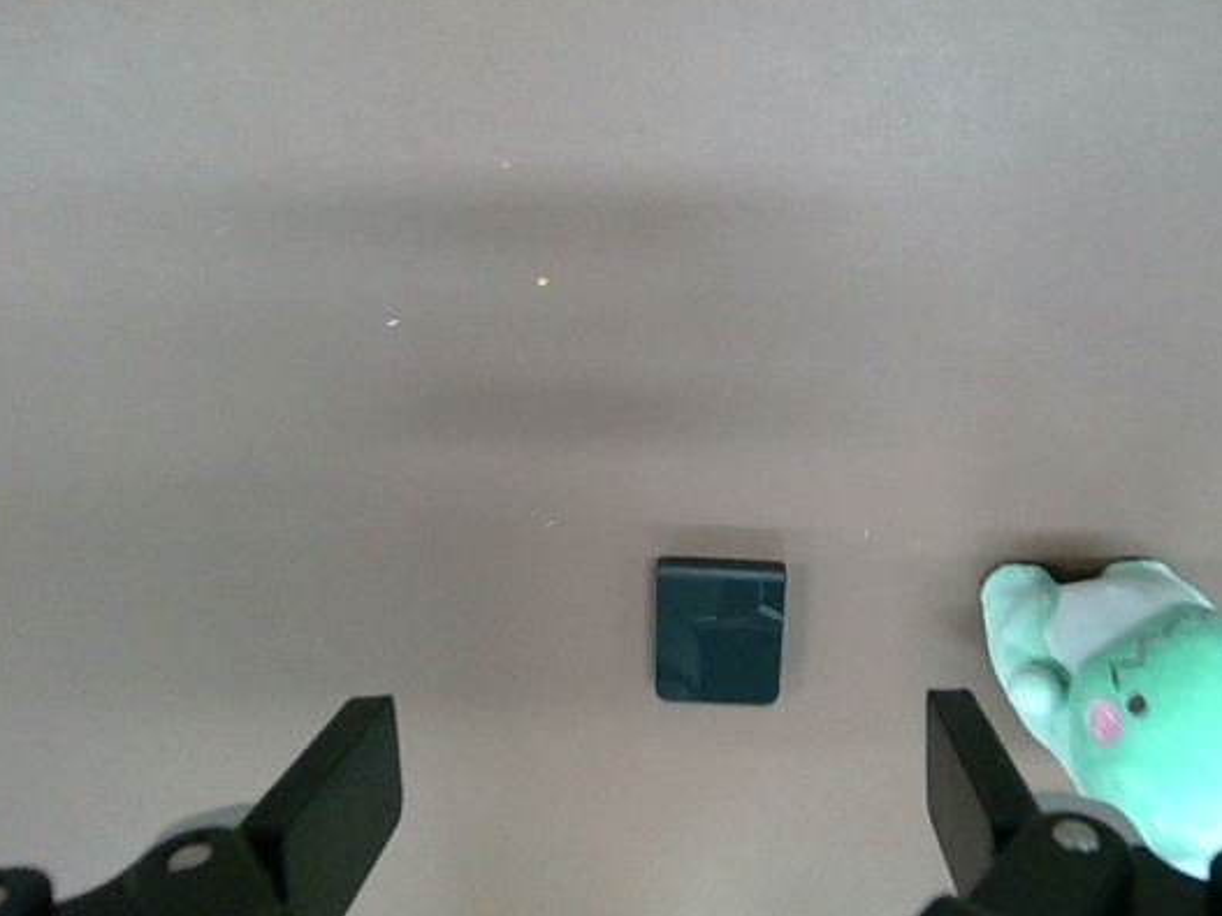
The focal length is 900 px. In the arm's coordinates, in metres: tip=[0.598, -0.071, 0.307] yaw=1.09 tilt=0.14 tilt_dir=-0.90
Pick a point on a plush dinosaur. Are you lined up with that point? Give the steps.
Plush dinosaur: pixel (1176, 713)
Going straight down, the gripper lands at: (728, 350)
Offset right in the image: about 0.174 m
Offset up in the image: about -0.109 m
Image right, in the arm's axes = (cos(yaw), sin(yaw)) = (cos(1.09), sin(1.09)) = (0.462, 0.887)
Image up, in the arm's axes = (-sin(yaw), cos(yaw)) = (-0.887, 0.462)
Move = offset right * image right + offset up * image up = 0.174 * (0.462, 0.887) + (-0.109) * (-0.887, 0.462) = (0.177, 0.104) m
Target = tip + move = (0.598, -0.071) + (0.177, 0.104) = (0.775, 0.033) m
Distance to move = sqrt(0.177^2 + 0.104^2) = 0.205 m
Lined up (within 0.02 m)? 0.205 >= 0.02, so no
